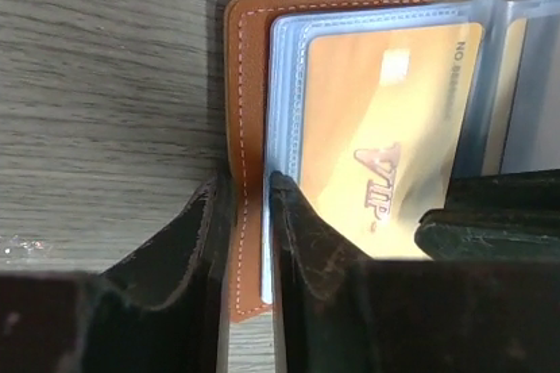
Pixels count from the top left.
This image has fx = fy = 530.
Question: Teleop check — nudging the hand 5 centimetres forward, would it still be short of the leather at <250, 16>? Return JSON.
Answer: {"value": false}

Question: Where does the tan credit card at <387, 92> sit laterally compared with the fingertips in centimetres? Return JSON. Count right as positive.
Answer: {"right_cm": 4.0}

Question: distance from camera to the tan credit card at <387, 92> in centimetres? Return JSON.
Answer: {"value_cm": 15.2}

